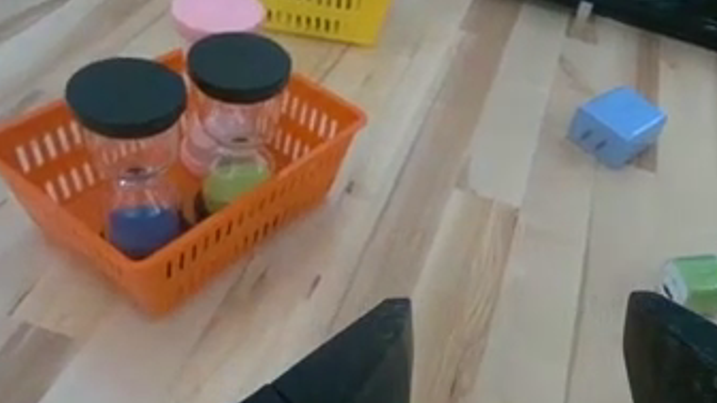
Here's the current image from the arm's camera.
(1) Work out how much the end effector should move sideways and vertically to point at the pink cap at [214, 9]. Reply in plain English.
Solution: Adjust 134 millimeters left and 31 millimeters up.
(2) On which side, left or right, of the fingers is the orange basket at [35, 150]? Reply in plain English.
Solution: Left.
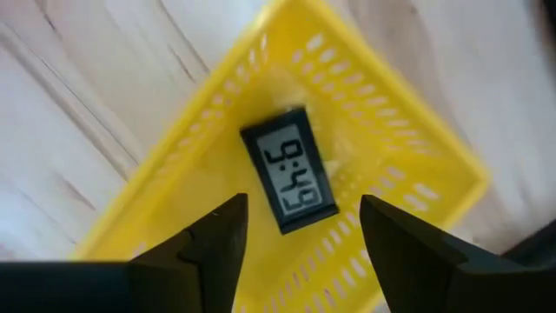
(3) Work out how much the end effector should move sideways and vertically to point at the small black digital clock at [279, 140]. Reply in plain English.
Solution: Adjust 10 millimeters left and 14 millimeters up.
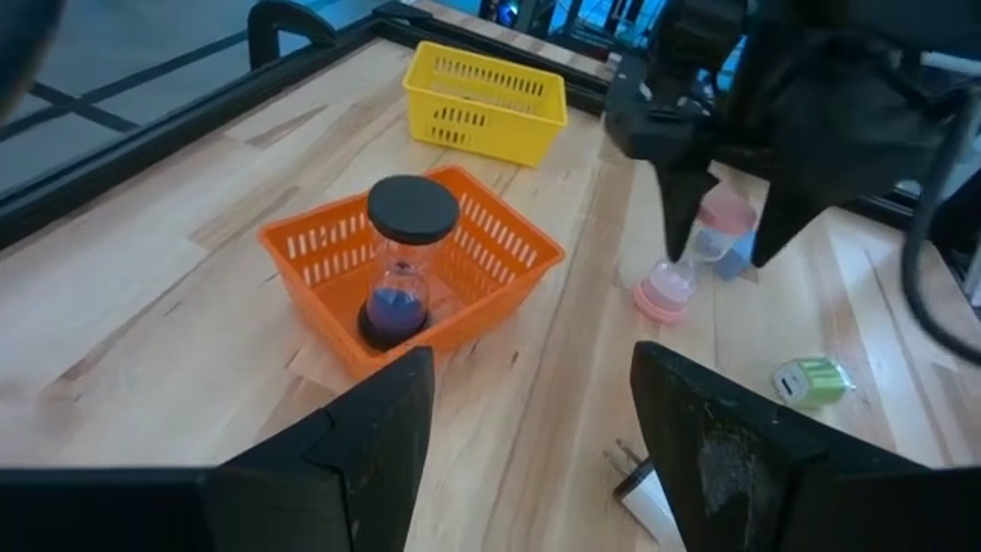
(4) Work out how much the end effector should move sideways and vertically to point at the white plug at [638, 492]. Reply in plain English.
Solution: Adjust 64 millimeters right and 133 millimeters down.
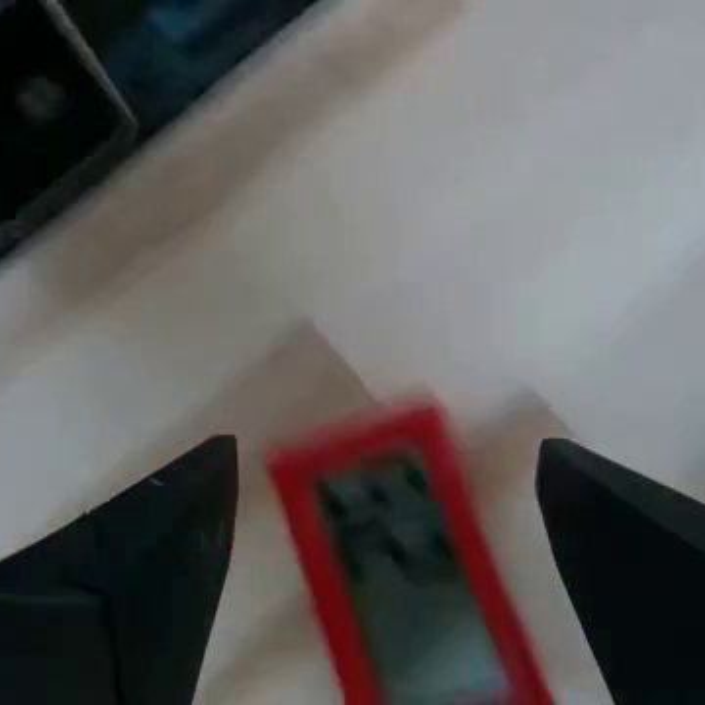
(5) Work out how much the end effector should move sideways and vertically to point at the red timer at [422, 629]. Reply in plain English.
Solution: Adjust 6 millimeters right and 30 millimeters down.
